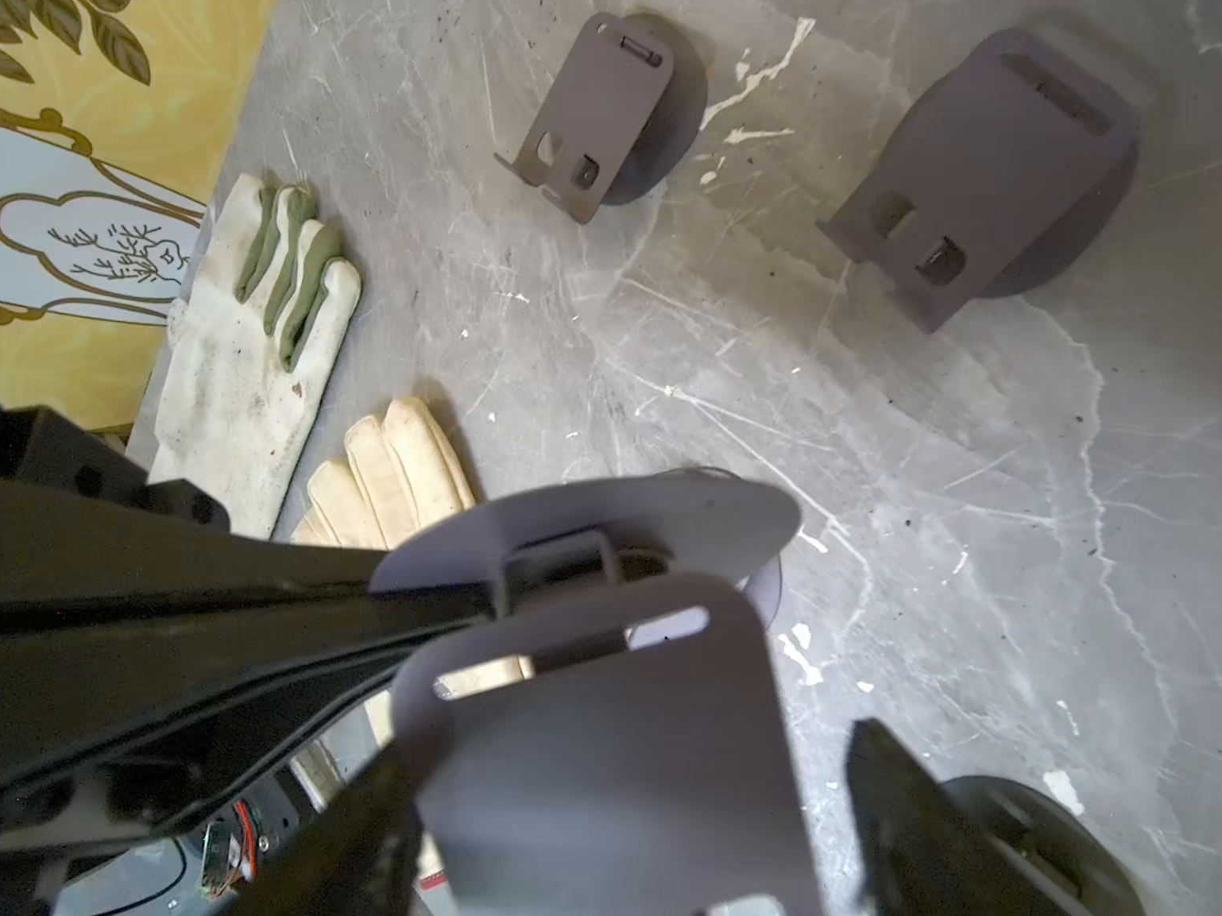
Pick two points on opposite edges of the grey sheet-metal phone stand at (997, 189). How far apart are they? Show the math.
Real size ≈ 7.9 cm
Opposite edges: (912, 107), (1071, 260)
Size in the image = sqrt((1071 - 912)^2 + (260 - 107)^2) = 221 px
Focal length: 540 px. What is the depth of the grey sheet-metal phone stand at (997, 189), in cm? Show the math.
Distance from the camera = focal length * real size / size in the image = 540 * 7.9 / 221 = 19.3 cm
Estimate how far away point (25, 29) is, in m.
0.362
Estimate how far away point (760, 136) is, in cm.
24.2
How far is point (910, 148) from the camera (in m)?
0.203
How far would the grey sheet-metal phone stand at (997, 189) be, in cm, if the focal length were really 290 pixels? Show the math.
Distance from the camera = focal length * real size / size in the image = 290 * 7.9 / 221 = 10.4 cm
